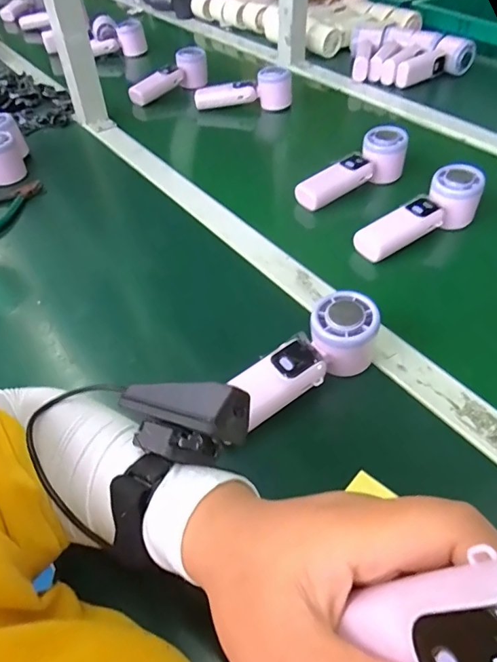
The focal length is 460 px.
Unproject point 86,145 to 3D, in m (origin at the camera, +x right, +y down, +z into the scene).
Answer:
(-0.262, -0.300, 0.750)

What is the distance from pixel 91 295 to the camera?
60.5cm

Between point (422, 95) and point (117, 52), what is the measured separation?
665 mm

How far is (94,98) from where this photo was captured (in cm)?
79.7

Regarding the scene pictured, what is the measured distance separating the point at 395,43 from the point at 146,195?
0.619 meters

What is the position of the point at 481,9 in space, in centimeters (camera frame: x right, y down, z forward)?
(55.7, -77.2, 112.0)

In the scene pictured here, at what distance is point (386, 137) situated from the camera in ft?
2.039

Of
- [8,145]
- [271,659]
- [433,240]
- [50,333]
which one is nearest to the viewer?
[271,659]

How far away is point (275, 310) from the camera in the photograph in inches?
24.72

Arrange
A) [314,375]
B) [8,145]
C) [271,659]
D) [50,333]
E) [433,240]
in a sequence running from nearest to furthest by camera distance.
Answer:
[271,659] → [314,375] → [50,333] → [433,240] → [8,145]

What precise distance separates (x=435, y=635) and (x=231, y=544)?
0.082m

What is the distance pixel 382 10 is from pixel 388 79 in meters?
0.329

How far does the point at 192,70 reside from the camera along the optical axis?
0.896m

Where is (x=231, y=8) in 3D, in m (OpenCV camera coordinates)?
(-0.041, -0.766, 1.105)

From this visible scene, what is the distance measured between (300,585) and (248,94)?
2.696 ft

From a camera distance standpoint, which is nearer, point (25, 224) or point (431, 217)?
point (431, 217)

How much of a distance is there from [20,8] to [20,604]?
153.0cm

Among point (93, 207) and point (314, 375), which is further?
point (93, 207)

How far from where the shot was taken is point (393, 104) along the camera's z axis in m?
0.862

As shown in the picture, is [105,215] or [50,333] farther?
[105,215]

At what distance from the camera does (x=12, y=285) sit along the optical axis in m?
0.506

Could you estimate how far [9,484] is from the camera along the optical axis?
0.228 metres

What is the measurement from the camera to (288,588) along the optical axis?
15.2cm
